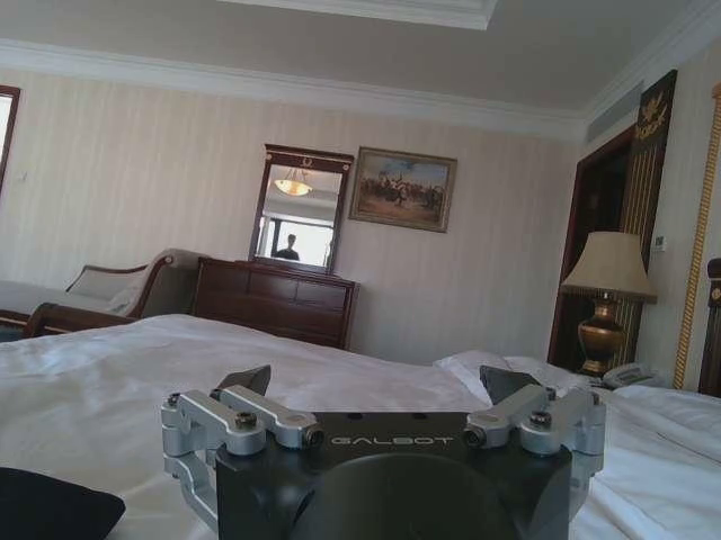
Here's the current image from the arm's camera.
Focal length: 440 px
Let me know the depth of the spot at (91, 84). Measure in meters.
3.85 m.

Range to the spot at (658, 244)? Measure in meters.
2.21 m.

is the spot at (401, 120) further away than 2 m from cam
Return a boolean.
True

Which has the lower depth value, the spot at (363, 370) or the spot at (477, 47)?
The spot at (363, 370).

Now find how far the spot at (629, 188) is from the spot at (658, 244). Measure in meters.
0.49 m.

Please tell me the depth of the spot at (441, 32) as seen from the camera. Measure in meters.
2.72 m.

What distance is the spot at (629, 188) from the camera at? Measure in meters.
2.54 m.

